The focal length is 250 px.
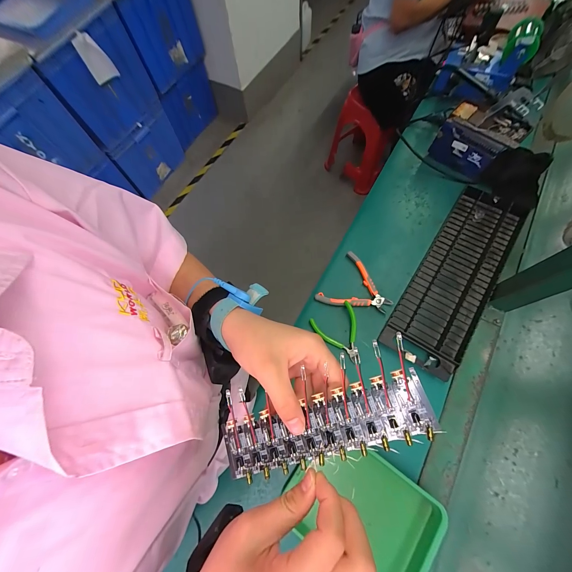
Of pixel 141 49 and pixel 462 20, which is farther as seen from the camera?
pixel 141 49

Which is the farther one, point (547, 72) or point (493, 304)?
point (547, 72)

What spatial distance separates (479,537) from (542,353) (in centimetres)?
33.4

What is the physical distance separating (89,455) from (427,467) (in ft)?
1.594

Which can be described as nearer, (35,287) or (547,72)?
(35,287)

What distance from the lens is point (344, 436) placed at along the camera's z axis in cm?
18.9

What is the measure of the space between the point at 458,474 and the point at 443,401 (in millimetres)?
116

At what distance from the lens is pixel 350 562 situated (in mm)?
143

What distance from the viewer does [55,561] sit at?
0.426 ft

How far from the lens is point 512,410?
17.95 inches

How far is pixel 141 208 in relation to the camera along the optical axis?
0.271m

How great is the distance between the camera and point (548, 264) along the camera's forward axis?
385 mm

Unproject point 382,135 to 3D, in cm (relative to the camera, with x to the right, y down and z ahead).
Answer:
(50.8, -79.6, 134.0)

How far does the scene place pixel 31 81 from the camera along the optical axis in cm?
98.7

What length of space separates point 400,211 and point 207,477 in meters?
0.640

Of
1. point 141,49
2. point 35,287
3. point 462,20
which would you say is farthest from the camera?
point 141,49

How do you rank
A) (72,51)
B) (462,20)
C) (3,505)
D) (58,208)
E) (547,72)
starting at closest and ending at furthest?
(3,505)
(58,208)
(547,72)
(462,20)
(72,51)

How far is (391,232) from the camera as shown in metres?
0.608

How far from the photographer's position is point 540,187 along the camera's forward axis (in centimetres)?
58.0

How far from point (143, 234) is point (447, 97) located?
2.872 ft

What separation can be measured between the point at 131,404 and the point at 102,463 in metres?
0.034

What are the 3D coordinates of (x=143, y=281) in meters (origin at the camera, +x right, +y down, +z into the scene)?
(-0.135, -0.004, 0.239)

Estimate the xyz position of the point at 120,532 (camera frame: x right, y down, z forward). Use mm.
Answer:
(-104, 155, 159)
